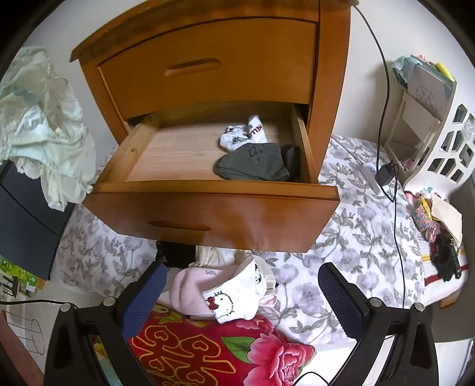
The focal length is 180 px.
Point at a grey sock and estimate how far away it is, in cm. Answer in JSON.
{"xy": [254, 161], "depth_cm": 29.6}
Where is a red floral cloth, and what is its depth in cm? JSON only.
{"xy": [178, 350], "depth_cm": 17.0}
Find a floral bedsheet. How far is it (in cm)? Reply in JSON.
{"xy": [103, 260], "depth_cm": 42.0}
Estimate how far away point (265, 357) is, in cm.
18.3
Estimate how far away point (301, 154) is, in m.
0.26
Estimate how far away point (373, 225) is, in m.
0.41
